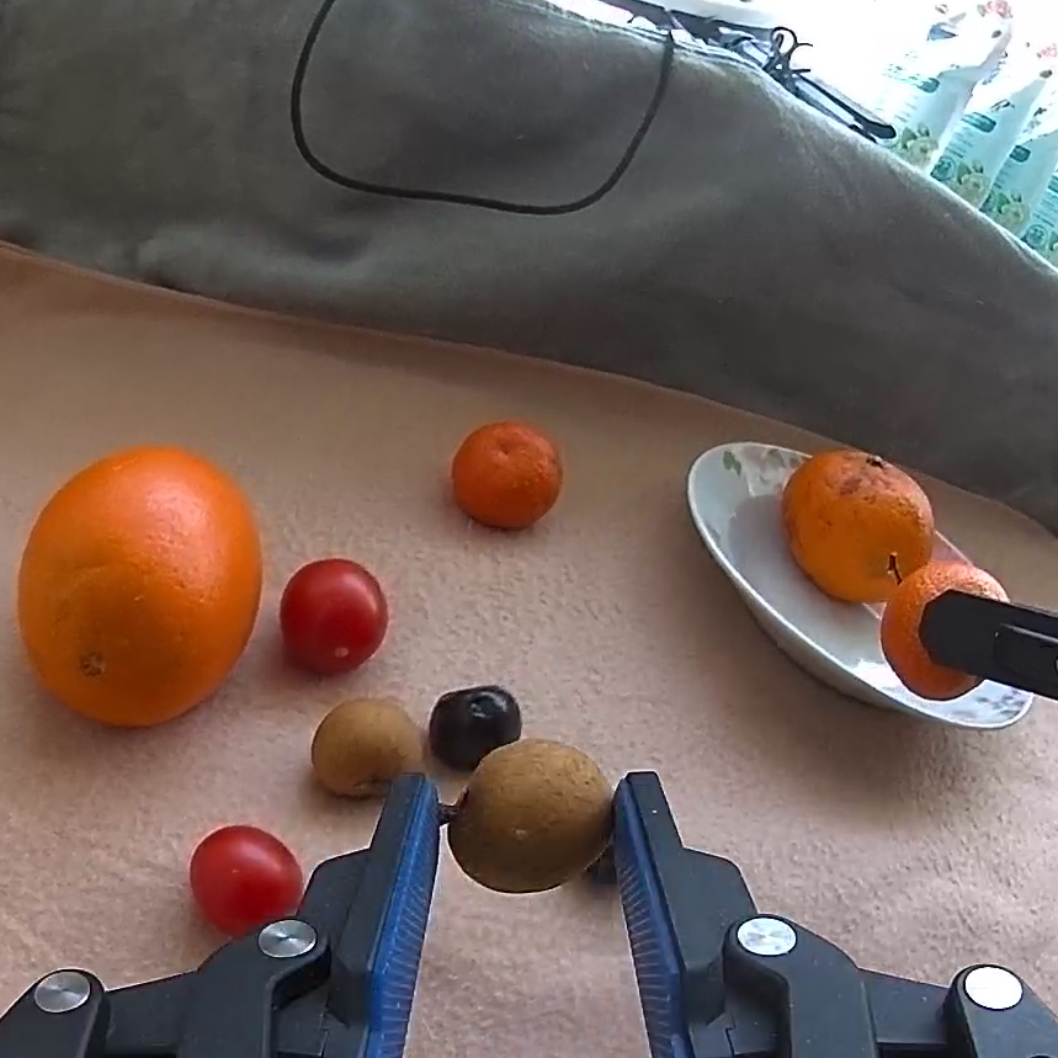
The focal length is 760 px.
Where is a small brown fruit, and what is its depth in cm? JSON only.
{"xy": [530, 823], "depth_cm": 11.6}
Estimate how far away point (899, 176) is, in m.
0.323
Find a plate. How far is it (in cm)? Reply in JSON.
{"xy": [735, 484], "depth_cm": 32.8}
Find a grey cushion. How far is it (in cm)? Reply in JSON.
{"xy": [770, 266], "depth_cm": 34.2}
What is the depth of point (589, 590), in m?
0.273
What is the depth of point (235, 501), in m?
0.181
